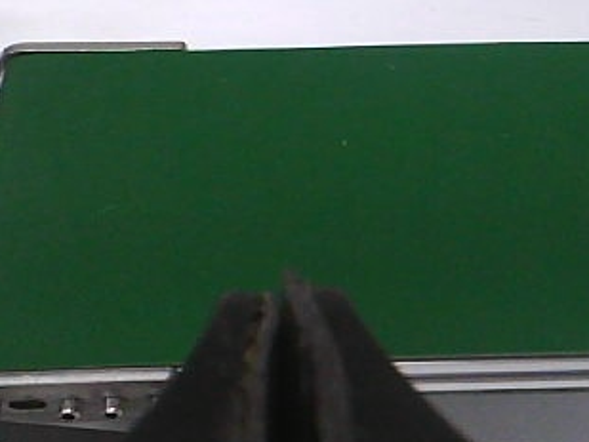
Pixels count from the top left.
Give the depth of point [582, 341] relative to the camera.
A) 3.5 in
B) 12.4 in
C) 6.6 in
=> B
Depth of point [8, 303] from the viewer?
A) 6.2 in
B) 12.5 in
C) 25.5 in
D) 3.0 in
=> B
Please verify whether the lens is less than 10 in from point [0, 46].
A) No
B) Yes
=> A
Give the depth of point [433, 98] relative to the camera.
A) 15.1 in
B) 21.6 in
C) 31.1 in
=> A
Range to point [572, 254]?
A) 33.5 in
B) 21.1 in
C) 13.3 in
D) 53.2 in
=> C
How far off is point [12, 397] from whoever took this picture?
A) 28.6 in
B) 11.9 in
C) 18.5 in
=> B
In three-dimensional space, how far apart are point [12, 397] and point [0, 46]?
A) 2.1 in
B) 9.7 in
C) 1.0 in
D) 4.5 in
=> B
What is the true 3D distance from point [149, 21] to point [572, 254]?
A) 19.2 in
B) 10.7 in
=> B
